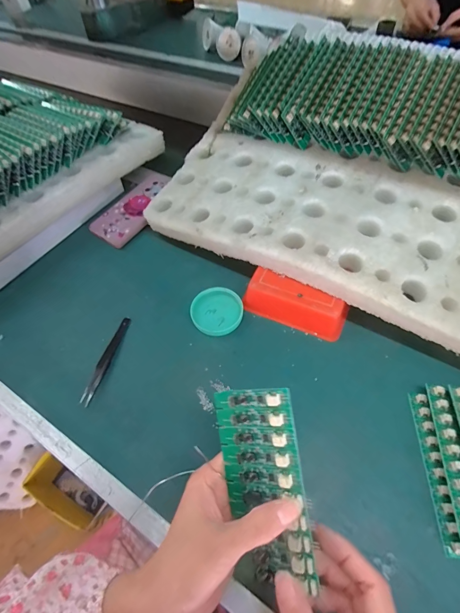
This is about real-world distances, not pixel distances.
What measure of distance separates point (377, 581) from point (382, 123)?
454 mm

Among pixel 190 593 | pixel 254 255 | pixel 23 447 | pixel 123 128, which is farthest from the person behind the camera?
pixel 23 447

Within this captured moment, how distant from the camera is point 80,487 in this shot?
3.097 feet

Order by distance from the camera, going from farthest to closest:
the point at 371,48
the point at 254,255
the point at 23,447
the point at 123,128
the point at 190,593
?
the point at 23,447 → the point at 123,128 → the point at 371,48 → the point at 254,255 → the point at 190,593

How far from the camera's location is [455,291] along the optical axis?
326 mm

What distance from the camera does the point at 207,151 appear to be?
50.7cm

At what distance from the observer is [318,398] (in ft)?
1.11

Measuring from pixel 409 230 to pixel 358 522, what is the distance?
311 millimetres

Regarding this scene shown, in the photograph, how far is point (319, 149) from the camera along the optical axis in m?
0.45

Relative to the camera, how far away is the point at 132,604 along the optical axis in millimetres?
201

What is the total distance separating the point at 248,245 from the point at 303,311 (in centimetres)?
10.2

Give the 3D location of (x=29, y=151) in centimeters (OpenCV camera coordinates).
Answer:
(-27.1, -20.9, 42.1)

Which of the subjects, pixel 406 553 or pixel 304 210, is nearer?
pixel 406 553

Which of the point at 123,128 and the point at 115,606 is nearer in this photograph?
the point at 115,606

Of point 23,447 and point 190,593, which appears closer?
point 190,593

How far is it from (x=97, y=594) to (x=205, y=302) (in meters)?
0.29

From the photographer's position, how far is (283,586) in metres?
0.19

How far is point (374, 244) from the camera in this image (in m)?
0.36

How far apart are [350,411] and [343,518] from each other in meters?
0.10

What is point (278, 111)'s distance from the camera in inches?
16.86

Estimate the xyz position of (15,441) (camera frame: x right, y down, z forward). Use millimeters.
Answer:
(-592, 374, 862)

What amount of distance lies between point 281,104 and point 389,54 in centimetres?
15.4

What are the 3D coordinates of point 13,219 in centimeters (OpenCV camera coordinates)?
(-29.1, -11.7, 41.9)
